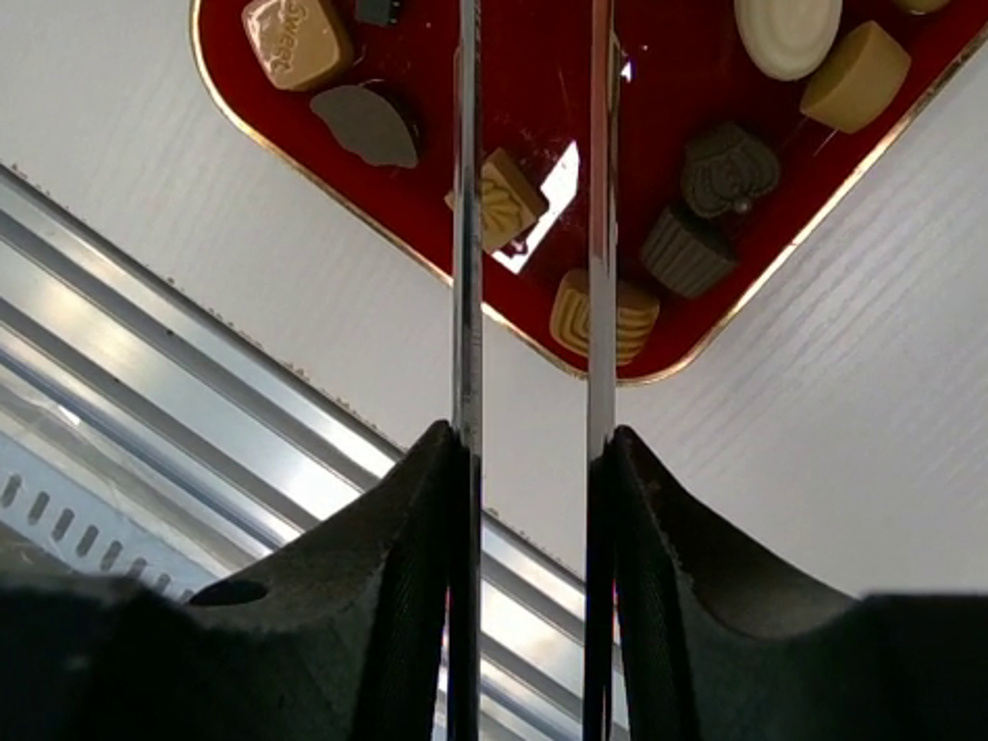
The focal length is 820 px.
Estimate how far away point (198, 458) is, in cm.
29.0
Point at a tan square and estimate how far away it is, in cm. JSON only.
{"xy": [639, 309], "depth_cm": 22.1}
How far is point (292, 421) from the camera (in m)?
0.279
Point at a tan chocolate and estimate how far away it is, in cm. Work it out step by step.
Location: (292, 23)
Edges: (257, 58), (337, 18)
Apparent size = sqrt((337 - 257)^2 + (58 - 18)^2) = 89 px
True size ≈ 2.5 cm
Distance from the camera = focal length * true size / apparent size = 820 * 2.5 / 89 = 23.0 cm
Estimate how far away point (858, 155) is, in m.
0.204
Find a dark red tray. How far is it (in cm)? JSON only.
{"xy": [695, 80], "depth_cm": 22.0}
